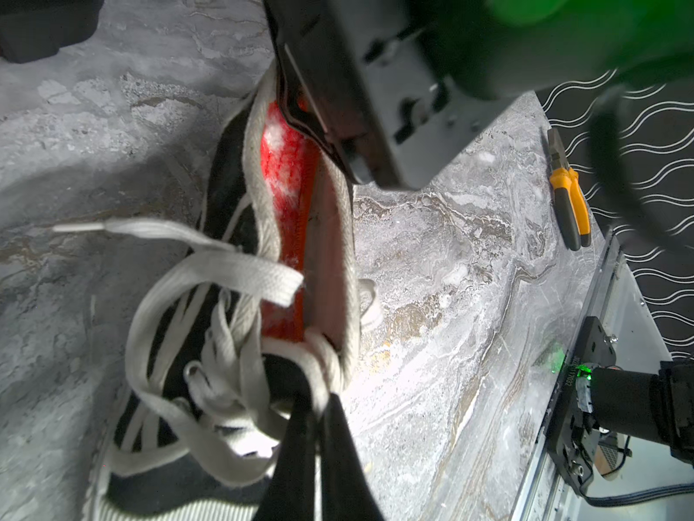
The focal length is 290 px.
How far into the scene is the spot at 216,75, counting from the camera?
Estimated at 0.180 metres.

Which of these is closer to the viewer: the spot at 535,374 or the spot at 0,354?
The spot at 0,354 is in front.

Need the closer of the spot at 502,312 and the spot at 99,184 to the camera.
Going with the spot at 99,184.

Say the depth of the spot at 83,348.
Somewhere near 0.128 metres.

